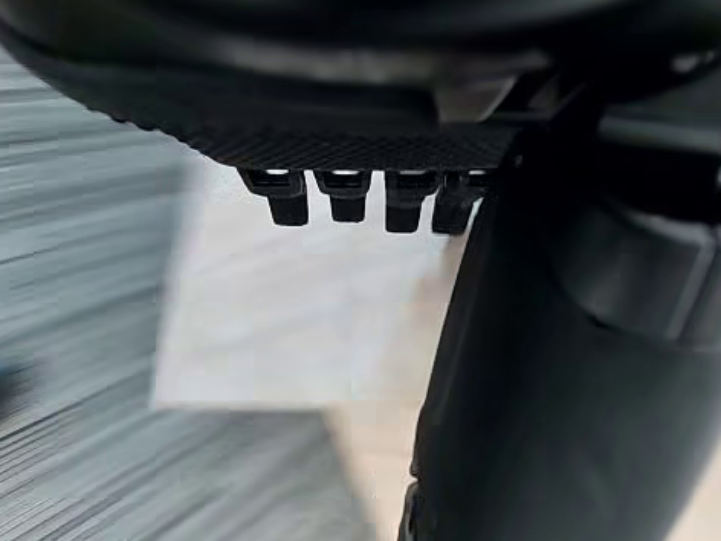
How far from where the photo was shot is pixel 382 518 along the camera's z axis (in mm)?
767

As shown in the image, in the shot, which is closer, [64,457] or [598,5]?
[598,5]

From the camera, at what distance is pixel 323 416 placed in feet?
2.52

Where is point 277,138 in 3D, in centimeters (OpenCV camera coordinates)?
(-1.1, -1.8, 6.4)

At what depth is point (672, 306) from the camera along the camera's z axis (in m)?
0.04

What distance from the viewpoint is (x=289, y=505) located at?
69.4cm

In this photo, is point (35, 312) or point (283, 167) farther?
point (35, 312)

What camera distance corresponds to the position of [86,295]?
1.931 feet

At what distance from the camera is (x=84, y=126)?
2.084 ft

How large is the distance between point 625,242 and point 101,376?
65.3cm

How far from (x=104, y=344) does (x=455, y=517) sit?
2.065 feet

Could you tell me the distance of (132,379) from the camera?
0.60 metres

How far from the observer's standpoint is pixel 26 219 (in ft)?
1.86

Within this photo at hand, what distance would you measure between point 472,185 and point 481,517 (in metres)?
0.08

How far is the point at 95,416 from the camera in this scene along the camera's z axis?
22.14 inches

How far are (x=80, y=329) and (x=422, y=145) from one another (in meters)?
0.63

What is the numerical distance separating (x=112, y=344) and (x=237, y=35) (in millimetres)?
640

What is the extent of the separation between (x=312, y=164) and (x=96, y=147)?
669mm

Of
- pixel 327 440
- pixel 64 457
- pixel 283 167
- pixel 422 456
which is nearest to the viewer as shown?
pixel 422 456

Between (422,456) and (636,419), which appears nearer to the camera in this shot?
(636,419)

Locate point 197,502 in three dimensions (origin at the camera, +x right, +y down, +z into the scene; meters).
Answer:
(-0.222, 0.316, 0.613)

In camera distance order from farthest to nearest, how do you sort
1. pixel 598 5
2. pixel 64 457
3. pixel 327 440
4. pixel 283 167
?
1. pixel 327 440
2. pixel 64 457
3. pixel 283 167
4. pixel 598 5

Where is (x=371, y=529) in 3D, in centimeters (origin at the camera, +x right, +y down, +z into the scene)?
(2.1, 45.8, 78.2)
